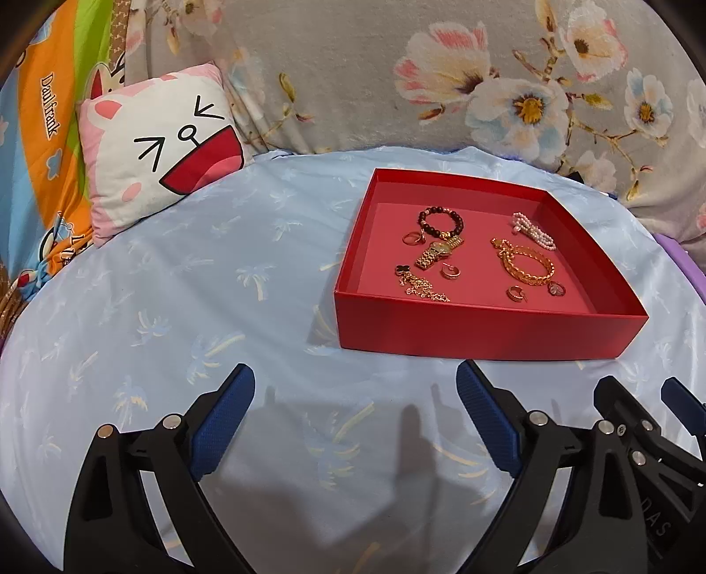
Input: What depth would a depth sensor at the camera report for the spot at pixel (338,301)?
Output: 14.9 cm
Input: Which is farther out, the floral grey blanket at pixel (441,75) or the blue sheet at pixel (199,287)?
Output: the floral grey blanket
Input: Which of the pink cat pillow at pixel (159,146) and the gold watch at pixel (439,252) is the camera farther from?
Output: the pink cat pillow
Input: What margin of depth does the spot at pixel (208,156) have over the spot at pixel (501,223)?
Output: 10.8 cm
